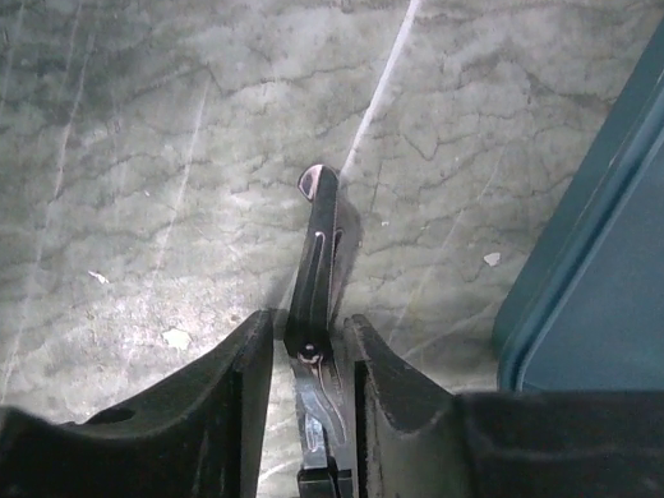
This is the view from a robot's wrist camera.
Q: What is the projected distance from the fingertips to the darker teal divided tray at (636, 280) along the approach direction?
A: 0.6 cm forward.
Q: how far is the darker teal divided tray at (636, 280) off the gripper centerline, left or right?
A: 9.2 cm to the right or so.
